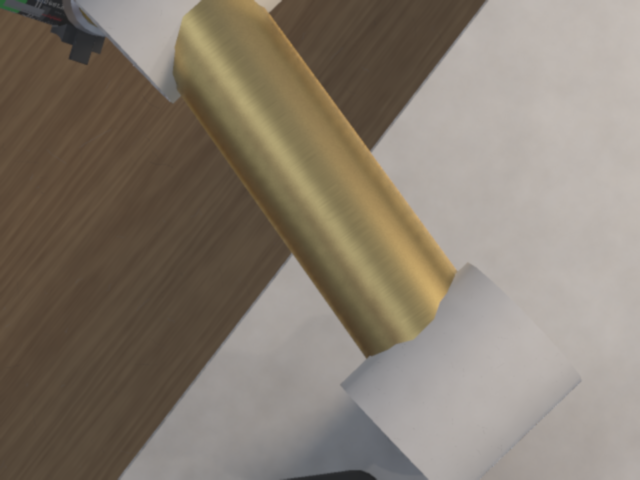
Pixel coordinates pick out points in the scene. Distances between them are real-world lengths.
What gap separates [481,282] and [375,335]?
7.2 centimetres

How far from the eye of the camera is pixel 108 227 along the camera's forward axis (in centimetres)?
250.7

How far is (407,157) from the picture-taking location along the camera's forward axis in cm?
183.3

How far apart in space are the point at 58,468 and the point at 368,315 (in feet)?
4.399

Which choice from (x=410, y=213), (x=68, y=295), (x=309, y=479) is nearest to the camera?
(x=410, y=213)

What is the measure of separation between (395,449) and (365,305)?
588 millimetres

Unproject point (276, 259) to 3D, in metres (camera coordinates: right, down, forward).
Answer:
(-0.053, 0.024, 2.506)

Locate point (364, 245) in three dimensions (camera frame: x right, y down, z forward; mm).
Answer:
(27, 3, 1226)

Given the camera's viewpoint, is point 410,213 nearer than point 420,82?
Yes

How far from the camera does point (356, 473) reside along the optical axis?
1811 mm

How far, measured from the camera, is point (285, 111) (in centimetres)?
125.4

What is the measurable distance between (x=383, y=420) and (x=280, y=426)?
2.104 ft

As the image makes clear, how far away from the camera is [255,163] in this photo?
4.127ft

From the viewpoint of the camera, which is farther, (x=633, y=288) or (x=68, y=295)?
(x=68, y=295)

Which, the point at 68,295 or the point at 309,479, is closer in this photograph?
the point at 309,479

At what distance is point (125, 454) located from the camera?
2496mm

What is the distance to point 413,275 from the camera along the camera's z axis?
1219mm

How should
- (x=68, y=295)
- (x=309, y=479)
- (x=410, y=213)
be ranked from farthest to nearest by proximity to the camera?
(x=68, y=295) > (x=309, y=479) > (x=410, y=213)

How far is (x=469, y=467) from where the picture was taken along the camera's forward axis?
1201mm

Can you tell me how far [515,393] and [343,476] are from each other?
0.638 m

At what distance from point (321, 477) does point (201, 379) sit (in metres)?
0.138

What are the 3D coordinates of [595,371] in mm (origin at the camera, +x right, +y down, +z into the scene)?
(246, 117, 1825)

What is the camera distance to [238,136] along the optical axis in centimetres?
126.3
